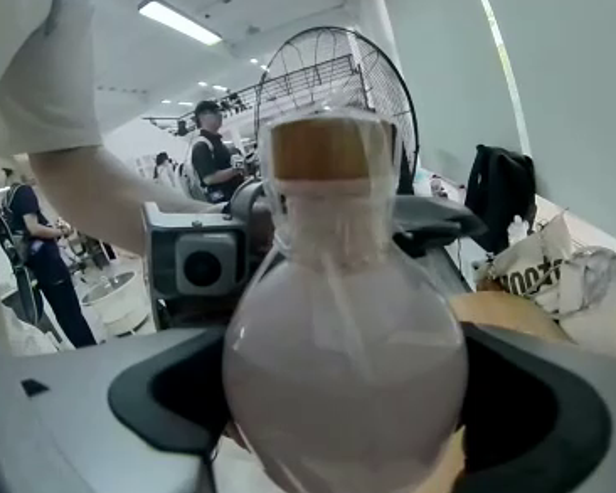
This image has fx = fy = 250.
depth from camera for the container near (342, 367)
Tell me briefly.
Around 76 mm.
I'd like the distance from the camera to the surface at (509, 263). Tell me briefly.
It's about 696 mm away.
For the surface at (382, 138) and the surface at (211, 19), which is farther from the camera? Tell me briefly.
the surface at (211, 19)
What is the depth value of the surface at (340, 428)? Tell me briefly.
Roughly 75 mm from the viewpoint.
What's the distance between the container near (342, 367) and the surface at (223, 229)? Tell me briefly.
92 mm or so.
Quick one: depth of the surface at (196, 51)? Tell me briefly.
Estimated at 2870 mm.
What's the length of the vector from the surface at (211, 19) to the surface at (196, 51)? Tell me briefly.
That's roughly 724 mm.
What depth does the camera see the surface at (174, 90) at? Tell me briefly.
Close to 3599 mm.
